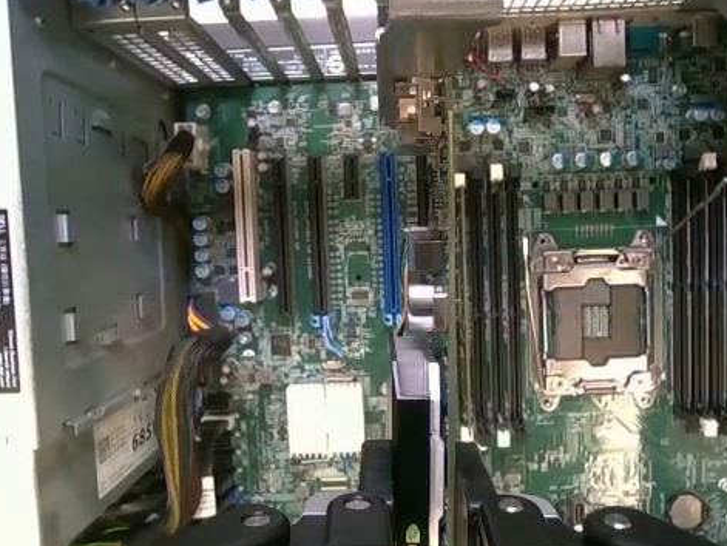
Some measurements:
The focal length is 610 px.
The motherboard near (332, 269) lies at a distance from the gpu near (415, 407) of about 0.22 meters.
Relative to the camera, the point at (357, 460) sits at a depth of 0.36 meters.
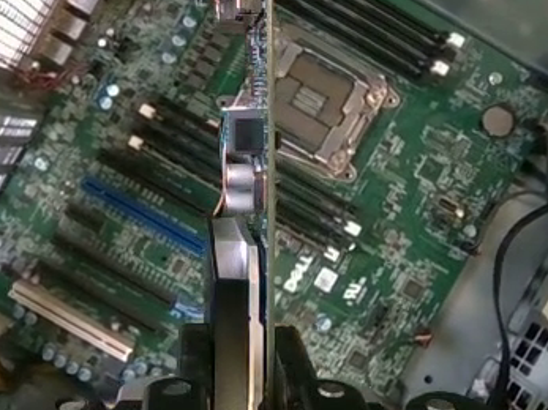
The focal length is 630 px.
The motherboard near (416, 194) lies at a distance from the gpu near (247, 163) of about 0.28 meters.
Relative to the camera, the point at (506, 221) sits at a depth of 0.44 meters.
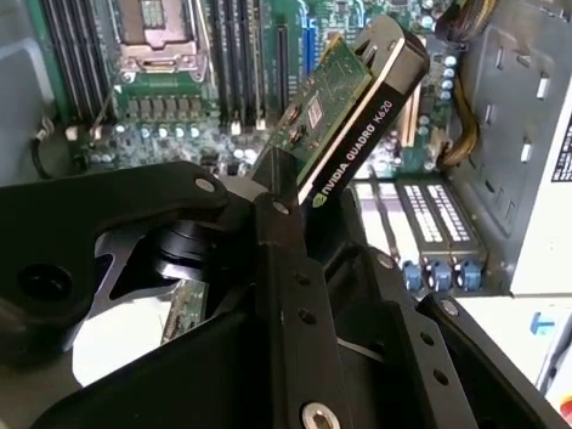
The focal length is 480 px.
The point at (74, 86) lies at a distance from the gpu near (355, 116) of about 0.32 meters.
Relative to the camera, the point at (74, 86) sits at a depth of 0.38 meters.
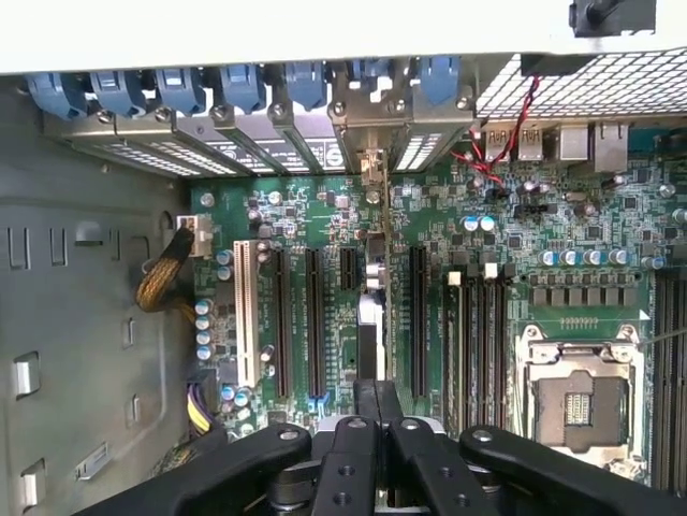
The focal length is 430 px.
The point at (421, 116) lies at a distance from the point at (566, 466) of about 0.11 meters.
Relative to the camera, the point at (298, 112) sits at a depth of 0.14 meters.
